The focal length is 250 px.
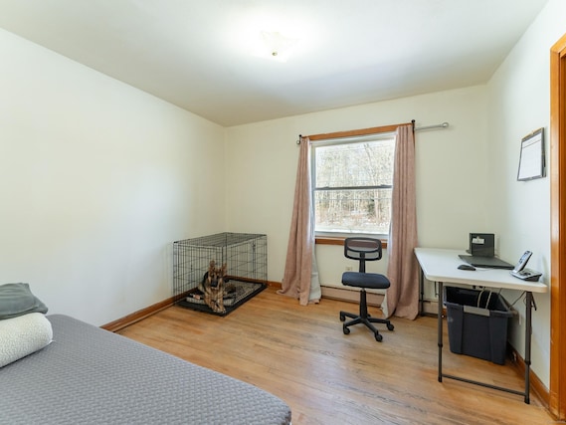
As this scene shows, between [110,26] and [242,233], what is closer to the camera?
[110,26]

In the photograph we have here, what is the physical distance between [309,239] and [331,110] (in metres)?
1.74

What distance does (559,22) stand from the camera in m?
1.55

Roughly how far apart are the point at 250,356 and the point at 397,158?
2.59 metres

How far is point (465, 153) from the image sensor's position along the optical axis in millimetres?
2831

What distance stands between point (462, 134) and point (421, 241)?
1.24m

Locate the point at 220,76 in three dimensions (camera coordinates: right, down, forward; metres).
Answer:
(-0.62, -1.32, 2.40)

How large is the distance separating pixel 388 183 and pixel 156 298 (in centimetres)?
313

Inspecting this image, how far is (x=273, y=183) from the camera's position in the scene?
3764 mm

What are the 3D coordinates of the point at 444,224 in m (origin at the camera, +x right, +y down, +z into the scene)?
(1.79, 0.13, 2.91)

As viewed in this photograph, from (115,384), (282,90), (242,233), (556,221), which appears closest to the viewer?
(115,384)

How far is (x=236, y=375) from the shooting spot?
1818 mm

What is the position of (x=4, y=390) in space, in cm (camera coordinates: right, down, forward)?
(-106, 68, 90)

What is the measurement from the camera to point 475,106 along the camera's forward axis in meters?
2.78

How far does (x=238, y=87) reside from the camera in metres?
2.65

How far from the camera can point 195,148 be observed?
3.45 m

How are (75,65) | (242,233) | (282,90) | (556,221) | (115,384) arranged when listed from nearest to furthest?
1. (115,384)
2. (556,221)
3. (75,65)
4. (282,90)
5. (242,233)

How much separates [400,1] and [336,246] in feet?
8.27

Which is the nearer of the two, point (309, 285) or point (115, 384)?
point (115, 384)

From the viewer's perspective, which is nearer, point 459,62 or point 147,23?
point 147,23

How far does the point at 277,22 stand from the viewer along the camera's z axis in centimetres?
173

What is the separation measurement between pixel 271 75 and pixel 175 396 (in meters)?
2.52

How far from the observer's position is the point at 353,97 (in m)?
2.99
